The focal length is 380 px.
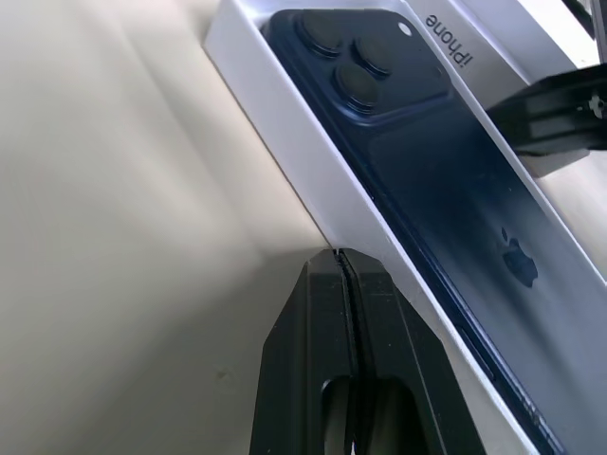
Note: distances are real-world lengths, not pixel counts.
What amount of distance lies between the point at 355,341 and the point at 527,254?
3.09 inches

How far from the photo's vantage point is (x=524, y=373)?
89 millimetres

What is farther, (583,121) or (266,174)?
(583,121)

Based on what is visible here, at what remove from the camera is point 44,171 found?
0.261ft

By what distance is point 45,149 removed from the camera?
0.267ft

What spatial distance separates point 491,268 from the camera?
101 millimetres

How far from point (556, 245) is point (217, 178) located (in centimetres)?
11.1

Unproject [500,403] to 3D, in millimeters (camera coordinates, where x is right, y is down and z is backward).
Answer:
(44, 39, -84)

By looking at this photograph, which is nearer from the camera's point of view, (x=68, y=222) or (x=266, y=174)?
(x=68, y=222)

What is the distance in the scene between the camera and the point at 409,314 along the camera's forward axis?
69mm

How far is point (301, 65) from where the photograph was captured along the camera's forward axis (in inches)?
3.84

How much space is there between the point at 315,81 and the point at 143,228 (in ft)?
0.18

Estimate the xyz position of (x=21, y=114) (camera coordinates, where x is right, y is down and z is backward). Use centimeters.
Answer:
(-6.3, -2.6, -8.2)

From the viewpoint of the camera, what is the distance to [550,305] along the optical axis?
0.352 feet

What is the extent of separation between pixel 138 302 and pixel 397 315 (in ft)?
0.17

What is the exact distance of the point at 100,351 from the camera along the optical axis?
72 mm

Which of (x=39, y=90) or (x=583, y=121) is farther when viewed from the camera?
(x=583, y=121)

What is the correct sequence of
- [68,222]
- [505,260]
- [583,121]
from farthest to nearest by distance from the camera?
[583,121] → [505,260] → [68,222]

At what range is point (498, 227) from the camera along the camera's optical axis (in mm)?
111

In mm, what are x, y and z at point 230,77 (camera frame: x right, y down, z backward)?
(-21, -45, -109)

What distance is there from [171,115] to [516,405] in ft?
0.37

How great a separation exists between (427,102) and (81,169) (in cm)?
10.1

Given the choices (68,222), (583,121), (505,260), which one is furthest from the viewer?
(583,121)
